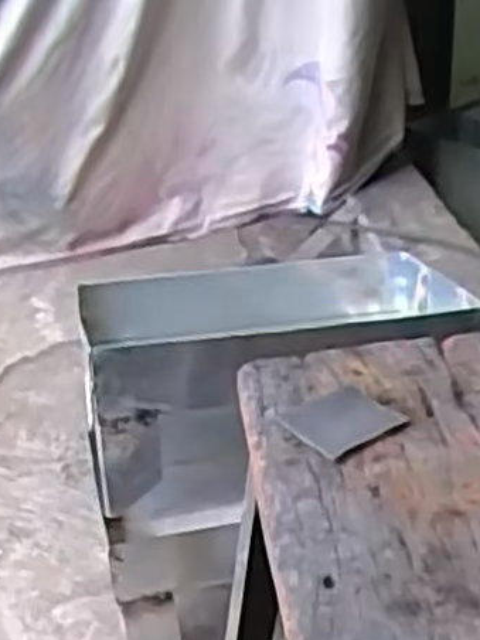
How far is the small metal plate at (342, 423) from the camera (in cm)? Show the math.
Edges: (277, 418), (409, 420)
Physical size ≈ 9.0 cm
Size in the image = √((409 - 277)² + (420 - 418)²) = 132 px
Focal length ≈ 1000 px
Distance from the camera = focal length · physical size / size in the image = 1000 · 9.0 / 132 = 68.2 cm
